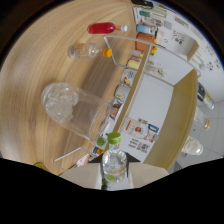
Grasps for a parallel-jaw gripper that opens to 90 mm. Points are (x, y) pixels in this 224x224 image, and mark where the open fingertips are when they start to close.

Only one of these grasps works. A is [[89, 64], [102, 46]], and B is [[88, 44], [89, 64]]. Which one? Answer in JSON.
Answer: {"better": "A", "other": "slips"}

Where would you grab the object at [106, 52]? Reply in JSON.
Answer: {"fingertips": [[92, 62], [96, 40]]}

